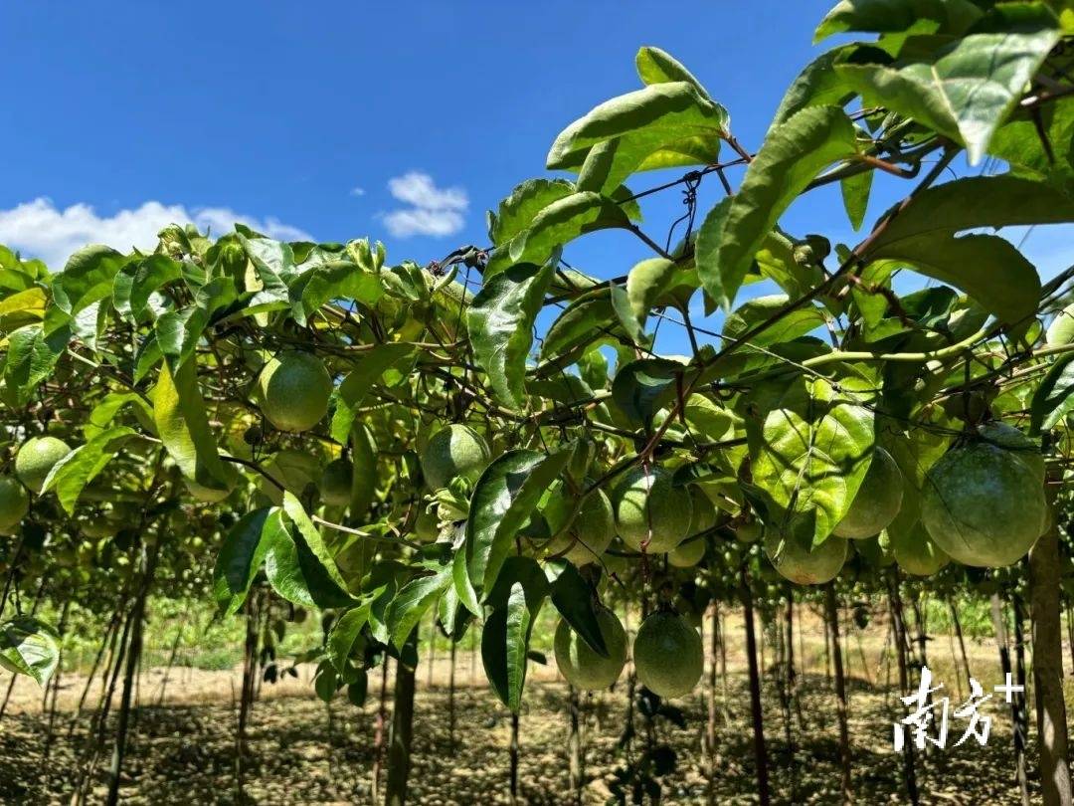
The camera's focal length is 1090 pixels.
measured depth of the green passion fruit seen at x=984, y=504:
23.6 inches
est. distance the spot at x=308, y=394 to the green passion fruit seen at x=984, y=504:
17.8 inches
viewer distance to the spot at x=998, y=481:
23.7 inches
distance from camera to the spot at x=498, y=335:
23.8 inches
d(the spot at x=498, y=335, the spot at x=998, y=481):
11.3 inches
